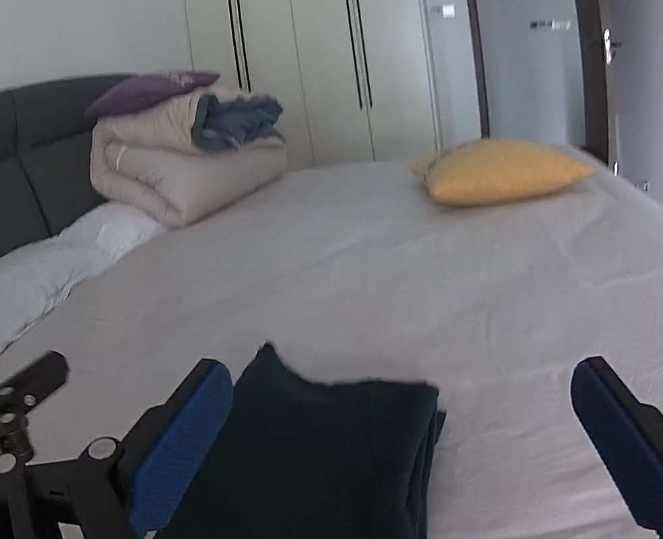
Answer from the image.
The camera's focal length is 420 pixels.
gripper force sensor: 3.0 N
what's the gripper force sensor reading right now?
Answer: the gripper force sensor reads 3.0 N.
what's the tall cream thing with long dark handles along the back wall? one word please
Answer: wardrobe
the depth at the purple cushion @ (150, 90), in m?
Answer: Approx. 1.28 m
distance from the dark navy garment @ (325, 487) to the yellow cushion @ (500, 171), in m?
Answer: Approx. 0.81 m
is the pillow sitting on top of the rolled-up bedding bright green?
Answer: no, that pillow is purple, not green.
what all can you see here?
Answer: a bed with a dark headboard, a rolled-up duvet, some pillows, a folded dark cloth, a wardrobe, a door and the gripper's fingers.
